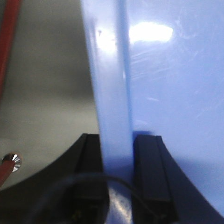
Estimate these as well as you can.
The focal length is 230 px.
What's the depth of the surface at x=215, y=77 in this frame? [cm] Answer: 12.5 cm from the camera.
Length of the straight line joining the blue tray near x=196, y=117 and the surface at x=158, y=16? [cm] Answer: Best guess: 6.0 cm.
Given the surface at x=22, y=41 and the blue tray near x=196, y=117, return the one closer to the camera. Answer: The blue tray near x=196, y=117 is in front.
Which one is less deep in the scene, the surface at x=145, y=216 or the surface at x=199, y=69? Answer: That's the surface at x=145, y=216.
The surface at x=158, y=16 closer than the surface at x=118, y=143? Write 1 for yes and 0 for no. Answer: 0
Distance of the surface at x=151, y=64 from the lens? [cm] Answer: Somewhere near 12.0 cm.
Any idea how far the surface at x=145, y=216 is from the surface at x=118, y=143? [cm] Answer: Roughly 2.7 cm.
